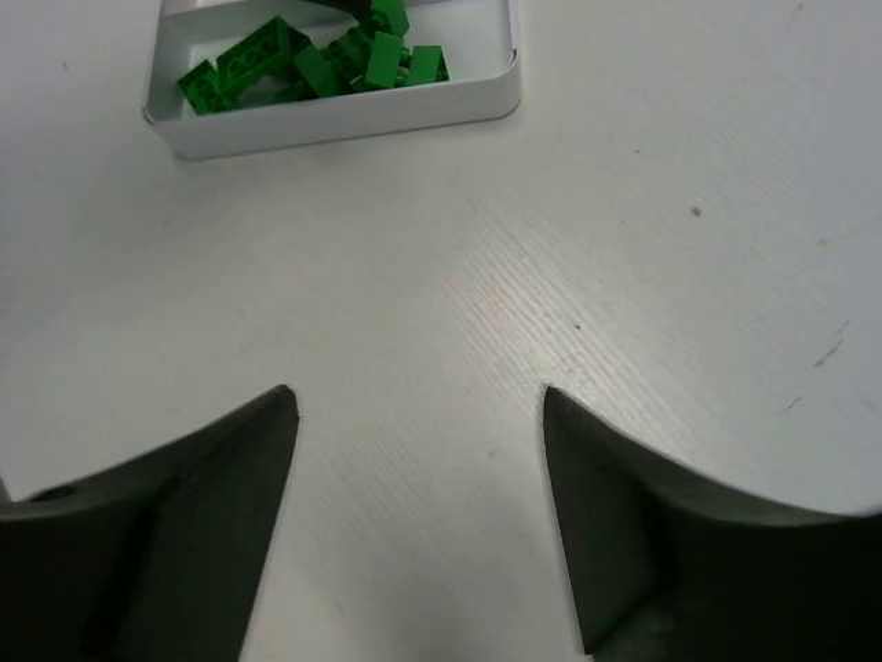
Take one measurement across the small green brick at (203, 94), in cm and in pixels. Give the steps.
Real size ≈ 2.6 cm
Endpoints: (190, 103), (218, 85)
Size in the image = √((218 − 190)² + (103 − 85)²) = 33 px
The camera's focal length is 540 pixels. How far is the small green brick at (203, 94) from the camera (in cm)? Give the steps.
Depth = focal length × real size / size in the image = 540 × 2.6 / 33 = 42.5 cm
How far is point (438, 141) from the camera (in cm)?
38.1
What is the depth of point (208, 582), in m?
0.094
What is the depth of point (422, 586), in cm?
31.4
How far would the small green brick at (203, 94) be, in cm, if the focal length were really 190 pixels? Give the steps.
Depth = focal length × real size / size in the image = 190 × 2.6 / 33 = 15.0 cm
